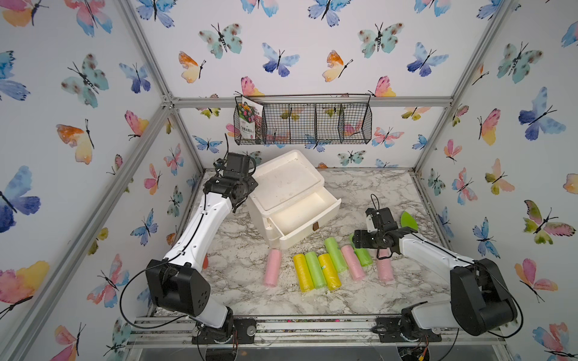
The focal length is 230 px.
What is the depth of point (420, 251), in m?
0.567
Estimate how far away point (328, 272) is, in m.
0.851
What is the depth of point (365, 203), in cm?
109.3
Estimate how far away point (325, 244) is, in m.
0.942
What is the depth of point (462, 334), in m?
0.751
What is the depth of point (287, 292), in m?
0.836
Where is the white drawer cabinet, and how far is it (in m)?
(290, 196), 0.812 m
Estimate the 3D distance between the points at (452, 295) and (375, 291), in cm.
40.4
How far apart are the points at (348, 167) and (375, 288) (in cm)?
66.0
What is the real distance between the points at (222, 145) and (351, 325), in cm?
96.6
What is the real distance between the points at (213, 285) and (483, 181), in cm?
105.7
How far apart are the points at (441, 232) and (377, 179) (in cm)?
38.1
